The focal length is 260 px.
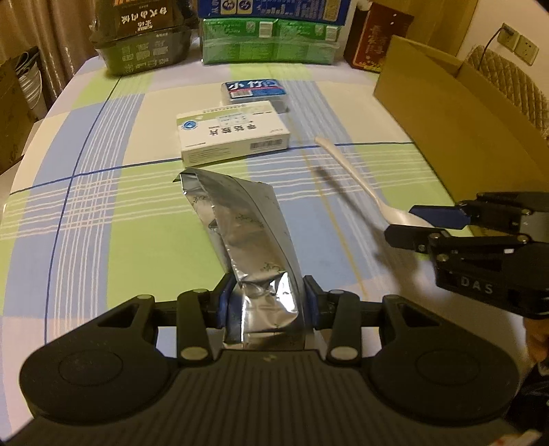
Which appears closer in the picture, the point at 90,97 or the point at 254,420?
the point at 254,420

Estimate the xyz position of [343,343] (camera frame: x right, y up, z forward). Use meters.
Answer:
(0.021, -0.036, 0.065)

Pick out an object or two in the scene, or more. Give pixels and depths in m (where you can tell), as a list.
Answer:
- dark carton [144,45]: 0.332 m
- blue tissue pack [254,90]: 0.307 m
- open cardboard box [460,103]: 0.226 m
- white medicine box [233,137]: 0.258 m
- spoon [357,178]
- red box [381,38]: 0.386 m

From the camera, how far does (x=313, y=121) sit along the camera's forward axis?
331 millimetres

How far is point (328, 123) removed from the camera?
332 millimetres

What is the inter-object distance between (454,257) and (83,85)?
0.608 metres

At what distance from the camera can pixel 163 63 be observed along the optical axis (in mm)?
388

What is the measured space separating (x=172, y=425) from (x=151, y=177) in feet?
0.835

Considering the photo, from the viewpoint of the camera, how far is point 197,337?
0.068 meters

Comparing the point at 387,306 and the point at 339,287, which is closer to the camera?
the point at 387,306

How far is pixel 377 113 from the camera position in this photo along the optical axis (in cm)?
36.8

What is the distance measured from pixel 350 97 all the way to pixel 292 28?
6.60 inches

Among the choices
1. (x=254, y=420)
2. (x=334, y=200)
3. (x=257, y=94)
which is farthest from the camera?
(x=257, y=94)

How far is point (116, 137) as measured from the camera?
281mm

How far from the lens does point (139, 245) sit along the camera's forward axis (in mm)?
206

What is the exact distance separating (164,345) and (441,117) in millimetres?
393

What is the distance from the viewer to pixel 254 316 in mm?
100

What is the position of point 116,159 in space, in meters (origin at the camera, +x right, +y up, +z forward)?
(-0.182, 0.070, 0.261)
